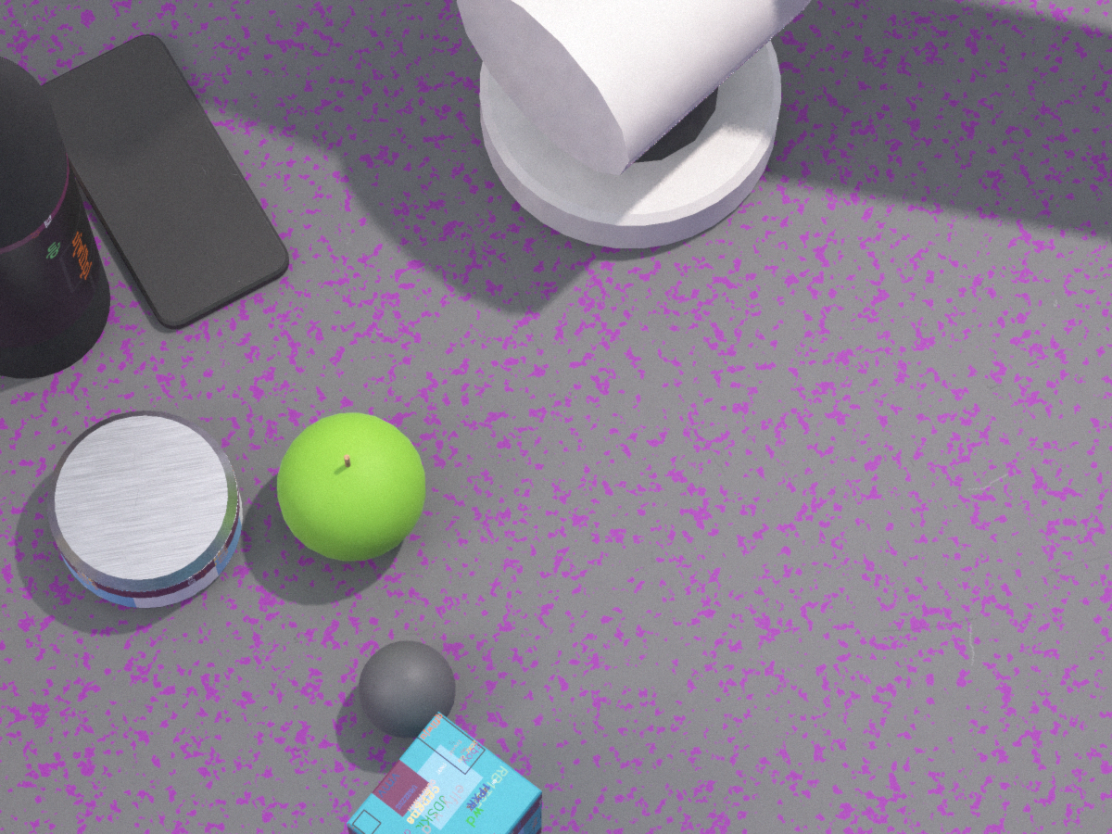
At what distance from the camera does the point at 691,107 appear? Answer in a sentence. It's about 1.42 m away.
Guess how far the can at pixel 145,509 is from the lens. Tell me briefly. Depth: 1.43 m.
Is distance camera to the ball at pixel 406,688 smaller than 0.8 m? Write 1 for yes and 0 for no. 0
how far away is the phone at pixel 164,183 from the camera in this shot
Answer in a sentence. It's roughly 1.52 m from the lens.
